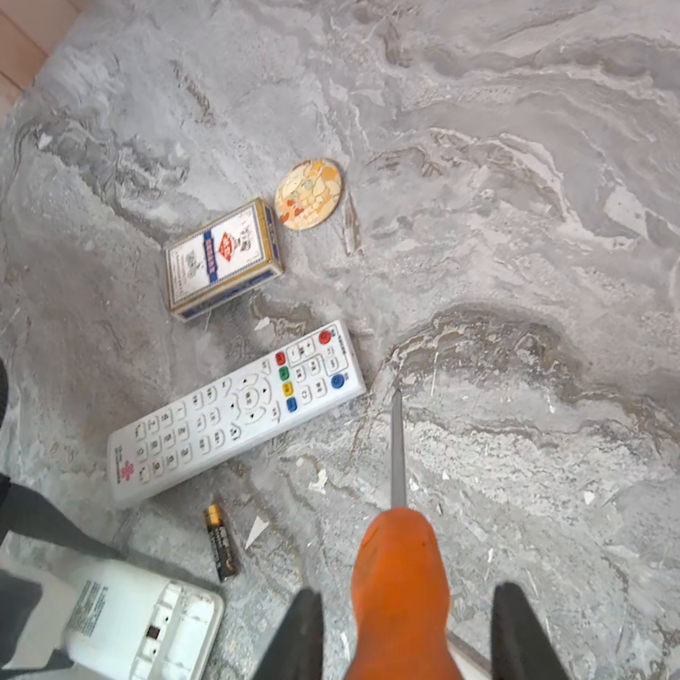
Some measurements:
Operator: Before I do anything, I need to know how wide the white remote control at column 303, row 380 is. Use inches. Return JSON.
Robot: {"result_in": 2}
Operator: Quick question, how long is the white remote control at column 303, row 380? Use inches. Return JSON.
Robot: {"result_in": 7}
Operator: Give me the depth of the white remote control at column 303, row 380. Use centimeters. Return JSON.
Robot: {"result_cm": 33}
